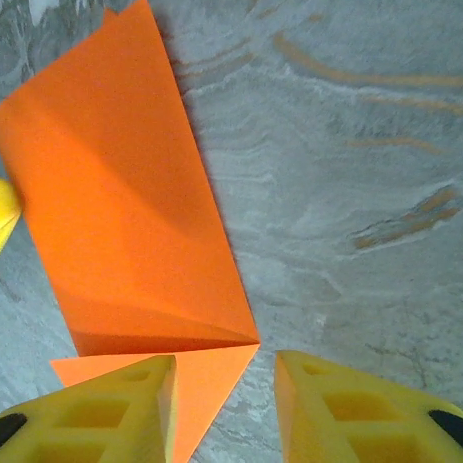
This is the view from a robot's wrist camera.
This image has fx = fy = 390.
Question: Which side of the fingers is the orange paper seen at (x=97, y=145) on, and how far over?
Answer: left: 1.7 inches

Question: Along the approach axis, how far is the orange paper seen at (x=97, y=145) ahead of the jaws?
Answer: approx. 2.4 inches

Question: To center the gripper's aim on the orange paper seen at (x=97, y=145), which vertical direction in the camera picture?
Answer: up

